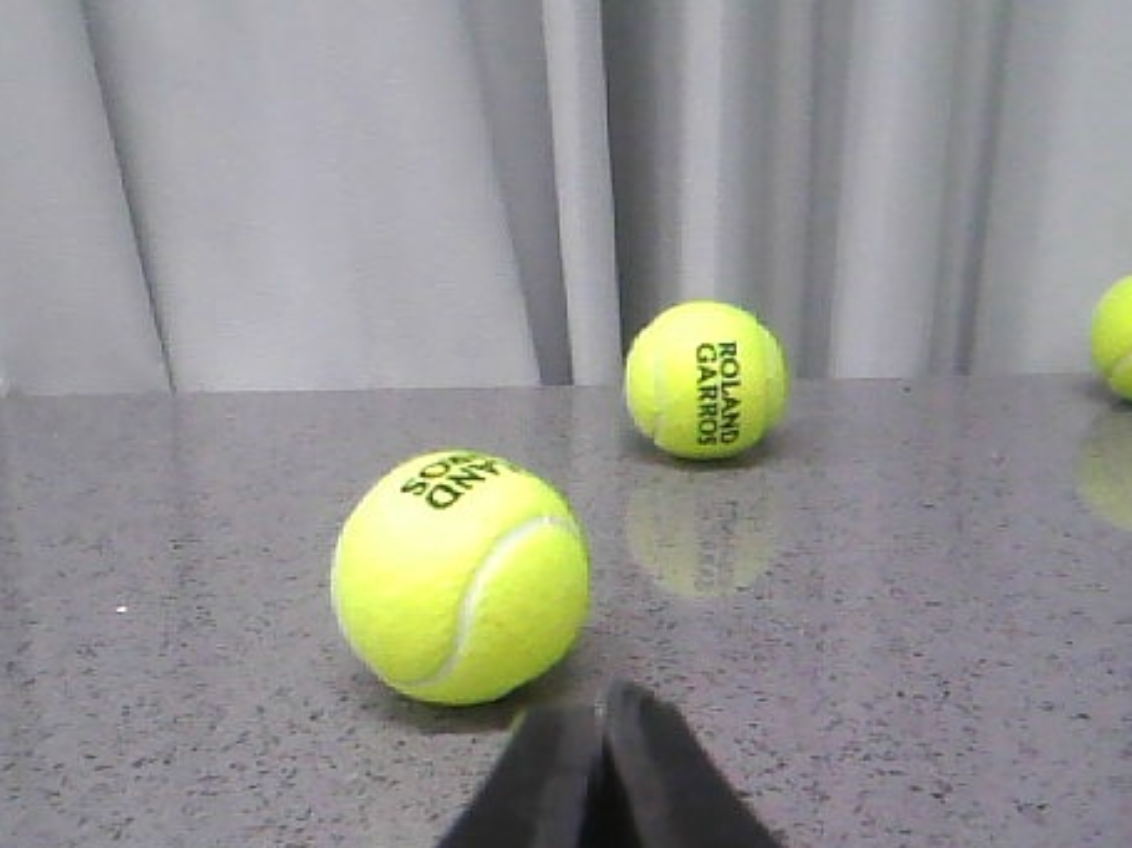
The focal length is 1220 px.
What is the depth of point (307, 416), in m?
0.62
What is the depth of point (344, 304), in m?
0.65
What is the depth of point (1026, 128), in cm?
63.2
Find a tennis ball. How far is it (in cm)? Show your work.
Position in the image: (459, 570)
Endpoints: (332, 576), (588, 576)
Size in pixels = 588 − 332 = 256 px
Actual size ≈ 6.8 cm
Distance from the camera = focal length × actual size ÷ size in pixels = 1220 × 6.8 ÷ 256 = 32.4 cm
